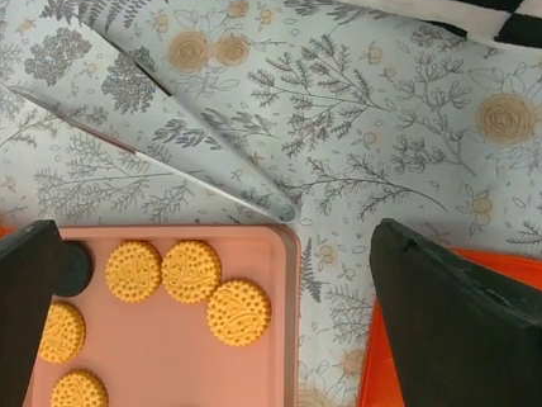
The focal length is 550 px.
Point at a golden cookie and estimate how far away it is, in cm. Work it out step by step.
Position in the image: (189, 261)
Opposite edges: (191, 241), (191, 302)
Apparent span = 302 − 241 = 61 px
Actual span ≈ 4.6 cm
Depth = focal length × actual span ÷ apparent span = 550 × 4.6 ÷ 61 = 41.5 cm
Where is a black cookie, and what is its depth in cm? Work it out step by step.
Position in the image: (77, 261)
Opposite edges: (71, 295), (80, 243)
Apparent span = √((80 − 71)² + (295 − 243)²) = 53 px
Actual span ≈ 4.3 cm
Depth = focal length × actual span ÷ apparent span = 550 × 4.3 ÷ 53 = 44.6 cm
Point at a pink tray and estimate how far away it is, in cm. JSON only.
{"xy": [177, 378], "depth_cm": 42.5}
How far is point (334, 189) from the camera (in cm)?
42.9
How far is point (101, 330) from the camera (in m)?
0.451
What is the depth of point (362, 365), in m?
0.401
